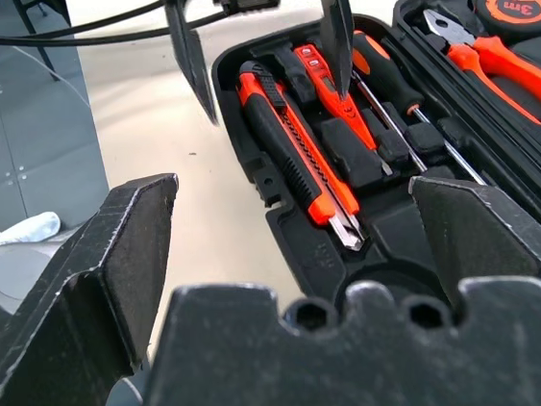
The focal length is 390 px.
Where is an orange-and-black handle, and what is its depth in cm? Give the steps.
Pixel: (279, 124)
Edges: (271, 156), (309, 132)
Span in the image = √((309 − 271)² + (156 − 132)²) = 45 px
Real span ≈ 2.8 cm
Distance from the camera = focal length × real span ÷ span in the image = 390 × 2.8 ÷ 45 = 24.3 cm
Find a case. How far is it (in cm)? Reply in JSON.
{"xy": [527, 164], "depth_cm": 21.0}
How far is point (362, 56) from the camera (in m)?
0.274
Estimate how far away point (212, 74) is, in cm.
26.4
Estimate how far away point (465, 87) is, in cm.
24.5
